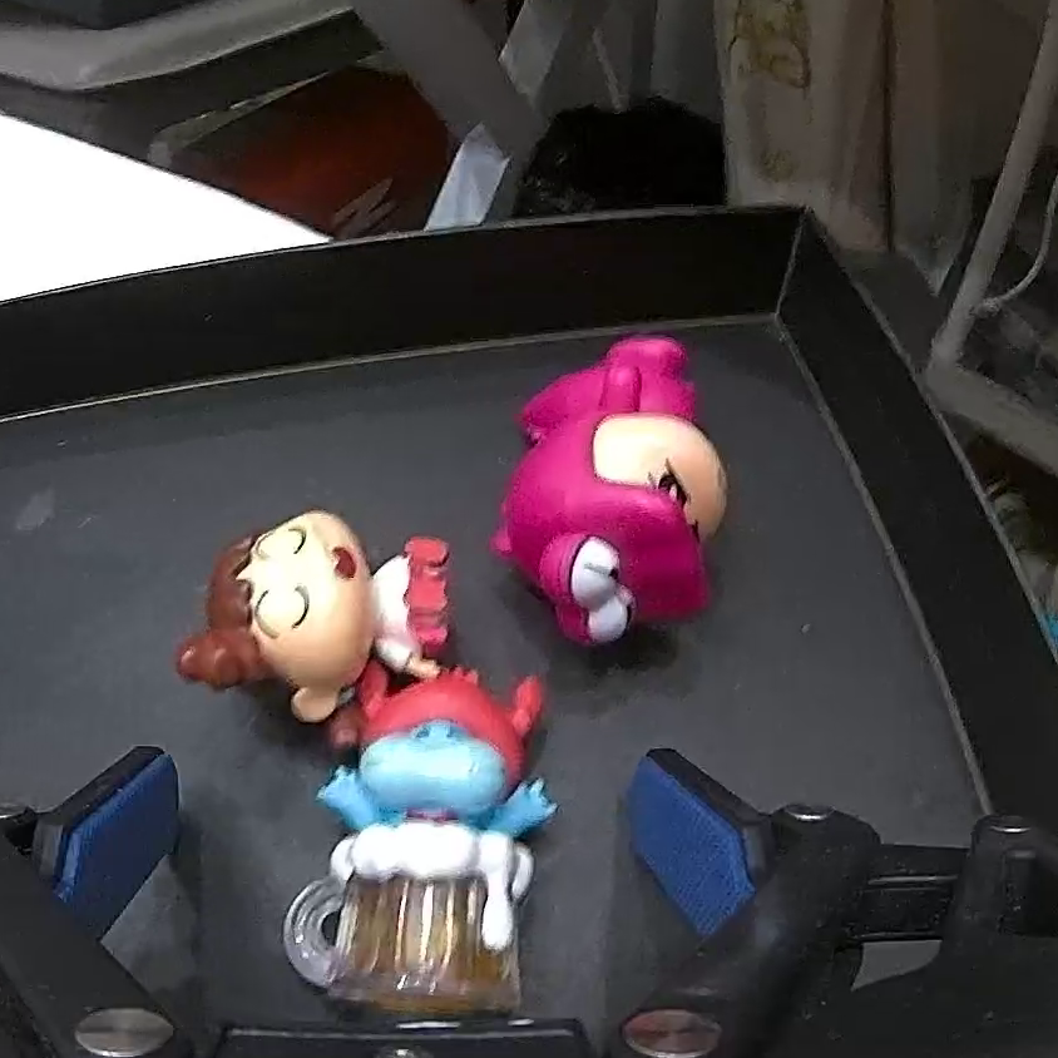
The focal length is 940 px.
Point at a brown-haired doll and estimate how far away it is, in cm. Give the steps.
Position in the image: (300, 608)
Endpoints: (207, 588), (440, 649)
Size in the image = √((440 - 207)² + (649 - 588)²) = 241 px
Actual size ≈ 3.9 cm
Depth = focal length · actual size / size in the image = 940 · 3.9 / 241 = 15.2 cm
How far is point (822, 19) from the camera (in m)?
0.377
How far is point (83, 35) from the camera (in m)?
0.428
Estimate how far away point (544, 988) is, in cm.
13.2
